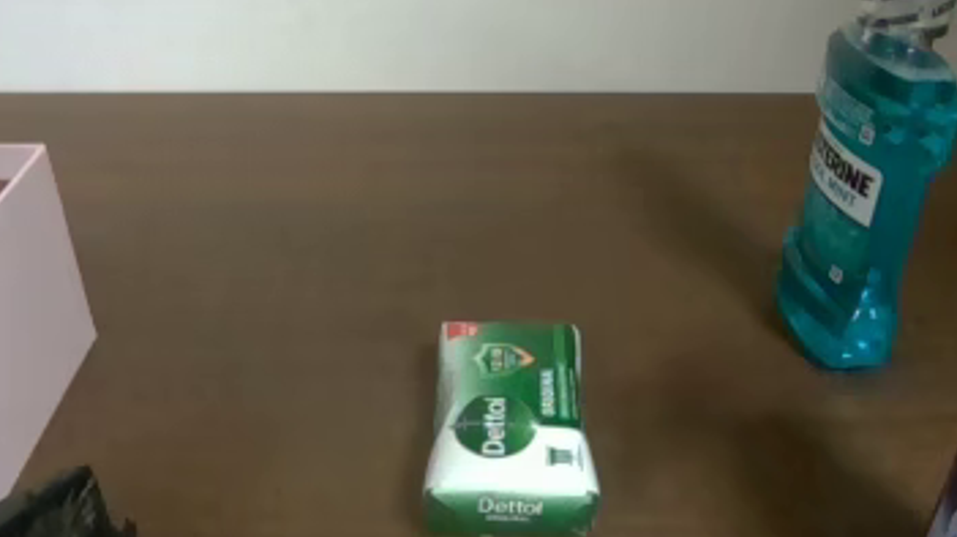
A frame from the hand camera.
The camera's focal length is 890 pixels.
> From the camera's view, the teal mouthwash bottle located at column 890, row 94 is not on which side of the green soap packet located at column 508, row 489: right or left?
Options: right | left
left
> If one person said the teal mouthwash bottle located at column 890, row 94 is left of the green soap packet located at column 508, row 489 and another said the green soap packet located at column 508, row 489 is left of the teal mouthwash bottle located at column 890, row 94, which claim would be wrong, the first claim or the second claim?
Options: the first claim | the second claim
the first claim
